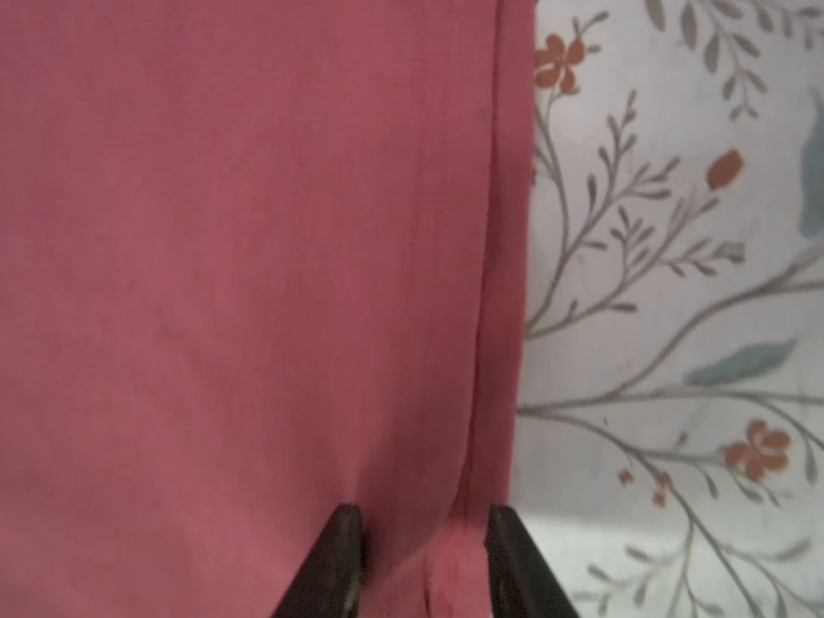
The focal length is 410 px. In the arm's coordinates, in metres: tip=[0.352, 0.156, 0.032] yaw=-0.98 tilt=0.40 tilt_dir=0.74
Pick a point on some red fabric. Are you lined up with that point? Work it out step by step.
Red fabric: pixel (184, 153)
Where the gripper would land: (425, 488)
Gap right in the image ~ -0.055 m
Gap up in the image ~ 0.080 m
Image right, in the arm's axes = (cos(yaw), sin(yaw)) = (cos(-0.98), sin(-0.98)) = (0.557, -0.830)
Image up, in the arm's axes = (-sin(yaw), cos(yaw)) = (0.830, 0.557)
Move = gap right * image right + gap up * image up = -0.055 * (0.557, -0.830) + 0.080 * (0.830, 0.557) = (0.036, 0.090) m
New position = tip + move = (0.352, 0.156) + (0.036, 0.090) = (0.388, 0.246) m
Distance to move = sqrt(0.036**2 + 0.090**2) = 0.097 m
Lined up (within 0.02 m)? 0.097 >= 0.02, so no
